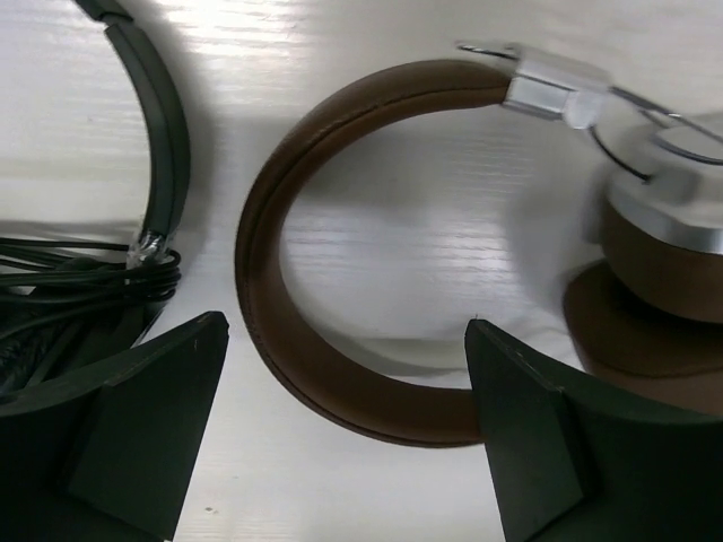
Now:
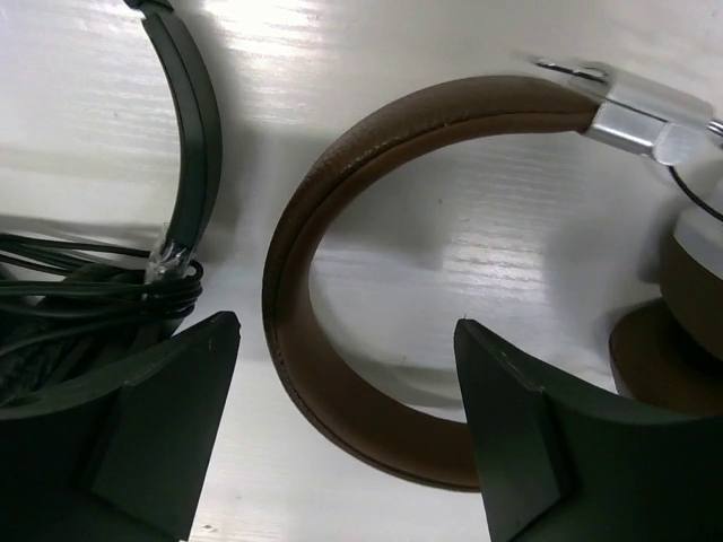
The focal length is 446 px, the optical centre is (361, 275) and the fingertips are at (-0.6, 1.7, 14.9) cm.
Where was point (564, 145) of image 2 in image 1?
[499, 120]
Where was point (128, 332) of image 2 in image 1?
[114, 315]
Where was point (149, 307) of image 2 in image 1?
[132, 292]
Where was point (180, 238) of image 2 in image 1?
[155, 227]
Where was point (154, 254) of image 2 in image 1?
[133, 244]
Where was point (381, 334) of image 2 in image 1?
[353, 308]
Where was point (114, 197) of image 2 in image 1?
[93, 196]
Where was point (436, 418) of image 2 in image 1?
[418, 386]
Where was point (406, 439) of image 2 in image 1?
[385, 405]
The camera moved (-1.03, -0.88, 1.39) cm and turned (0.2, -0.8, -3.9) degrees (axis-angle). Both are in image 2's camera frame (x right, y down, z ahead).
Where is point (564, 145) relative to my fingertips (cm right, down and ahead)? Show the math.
In image 1: (499, 120)
Lens distortion: small
With the camera's turn undone = (499, 120) rotated by (-0.2, 0.8, 3.9) degrees = (516, 131)
Disparity in x = 516 - 564 = -48 px
Pixels from centre = 516 - 361 = 155 px
Depth = (focal length * move right - pixels from centre * move ahead) / disparity = (446 * (-1.03) - 155 * 1.39) / (-48) = (-459.38 - 215.45) / (-48) = -674.83 / (-48) = 14.1 cm
Right of the camera = (x - centre x) * depth / focal length = (564 - 361) * 14.1 / 446 = 6.4 cm
Down from the camera = (y - centre y) * depth / focal length = (145 - 275) * 14.1 / 446 = -4.1 cm
Offset = (right, down, depth) - fingertips = (6.4, -4.1, 14.1) - (-0.6, 1.7, 14.9) = (7.0, -5.8, -0.8) cm
Would closing now pinch that exact spot? no
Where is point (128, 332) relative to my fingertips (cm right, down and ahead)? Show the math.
In image 1: (114, 315)
Lens distortion: small
With the camera's turn undone = (114, 315) rotated by (-0.2, 0.8, 3.9) degrees = (120, 300)
Disparity in y = 300 - 332 = -32 px
Pixels from centre = 300 - 275 = 25 px
Depth = (focal length * move down - pixels from centre * move ahead) / disparity = (446 * (-0.88) - 25 * 1.39) / (-32) = (-392.48 - 34.75) / (-32) = -427.23 / (-32) = 13.4 cm
Right of the camera = (x - centre x) * depth / focal length = (128 - 361) * 13.4 / 446 = -7.0 cm
Down from the camera = (y - centre y) * depth / focal length = (332 - 275) * 13.4 / 446 = 1.7 cm
Offset = (right, down, depth) - fingertips = (-7.0, 1.7, 13.4) - (-0.6, 1.7, 14.9) = (-6.4, 0.0, -1.5) cm
Would closing now pinch that exact spot? no
